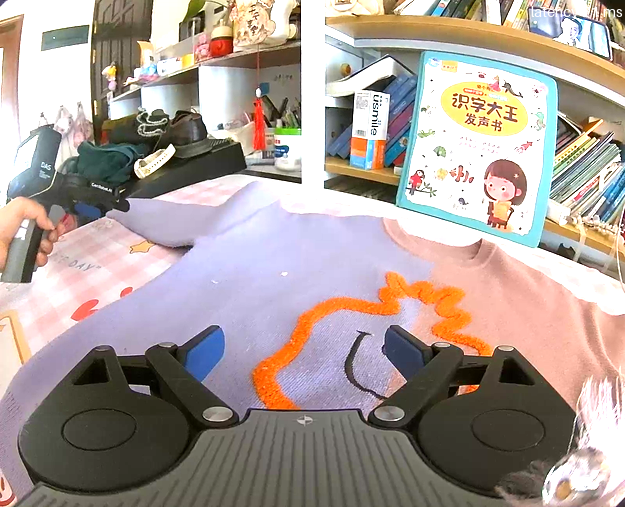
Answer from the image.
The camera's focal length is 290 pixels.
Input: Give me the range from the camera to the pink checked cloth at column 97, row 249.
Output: 31.7 centimeters
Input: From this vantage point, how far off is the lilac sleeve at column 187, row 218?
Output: 37.9 centimeters
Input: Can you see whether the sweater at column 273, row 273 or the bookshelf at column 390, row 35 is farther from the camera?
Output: the bookshelf
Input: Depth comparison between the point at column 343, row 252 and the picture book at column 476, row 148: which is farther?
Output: the picture book at column 476, row 148
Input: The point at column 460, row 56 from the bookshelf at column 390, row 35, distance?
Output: 15.3 centimeters
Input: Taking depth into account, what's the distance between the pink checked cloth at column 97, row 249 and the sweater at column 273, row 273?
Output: 25.1 centimeters
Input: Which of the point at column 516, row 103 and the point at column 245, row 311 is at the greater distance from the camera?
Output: the point at column 516, row 103
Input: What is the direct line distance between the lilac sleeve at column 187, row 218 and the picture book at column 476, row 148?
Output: 43.8 centimeters
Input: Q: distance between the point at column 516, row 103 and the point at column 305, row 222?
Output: 38.5 centimeters
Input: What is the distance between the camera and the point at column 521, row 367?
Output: 6.5 centimeters
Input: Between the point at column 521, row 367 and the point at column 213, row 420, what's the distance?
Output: 8.6 centimeters
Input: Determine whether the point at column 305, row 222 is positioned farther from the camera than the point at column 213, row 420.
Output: yes
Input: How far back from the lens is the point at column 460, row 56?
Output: 34.1 centimeters
